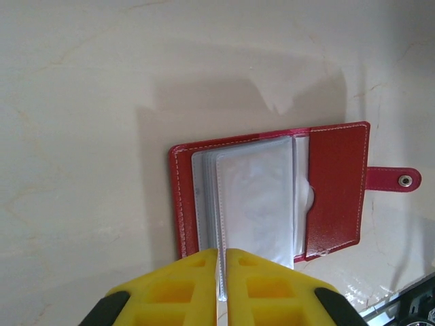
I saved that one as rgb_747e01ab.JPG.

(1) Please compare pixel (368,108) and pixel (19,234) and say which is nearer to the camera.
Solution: Pixel (19,234).
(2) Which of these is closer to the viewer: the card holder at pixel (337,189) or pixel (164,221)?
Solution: Pixel (164,221).
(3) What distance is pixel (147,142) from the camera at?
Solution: 133 millimetres.
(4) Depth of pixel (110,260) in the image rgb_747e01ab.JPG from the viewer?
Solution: 135 millimetres.
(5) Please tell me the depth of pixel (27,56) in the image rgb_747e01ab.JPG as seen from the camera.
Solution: 103 millimetres.
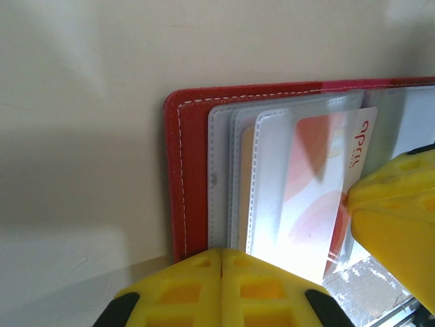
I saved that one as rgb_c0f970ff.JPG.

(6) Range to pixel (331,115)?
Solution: 94 millimetres.
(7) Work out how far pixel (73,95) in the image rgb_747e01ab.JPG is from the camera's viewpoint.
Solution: 114 millimetres.
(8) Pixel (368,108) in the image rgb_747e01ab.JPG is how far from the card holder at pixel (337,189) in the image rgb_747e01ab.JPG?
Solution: 73 millimetres.
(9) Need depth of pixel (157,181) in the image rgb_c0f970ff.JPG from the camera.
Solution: 80 millimetres.
